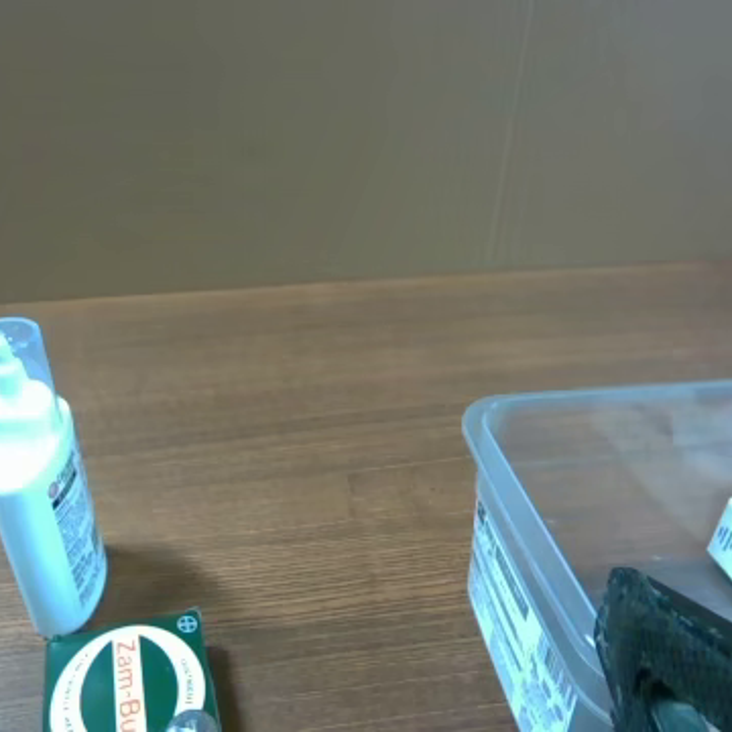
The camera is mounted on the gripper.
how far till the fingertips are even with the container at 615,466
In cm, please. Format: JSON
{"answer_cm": 17.2}
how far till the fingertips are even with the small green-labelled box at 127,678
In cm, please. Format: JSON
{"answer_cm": 9.7}
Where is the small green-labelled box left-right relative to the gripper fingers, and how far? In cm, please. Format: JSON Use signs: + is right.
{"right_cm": -5.8}
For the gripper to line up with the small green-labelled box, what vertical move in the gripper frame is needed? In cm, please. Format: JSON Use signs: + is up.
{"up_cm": -13.8}
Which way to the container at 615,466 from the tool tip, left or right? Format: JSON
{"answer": "right"}
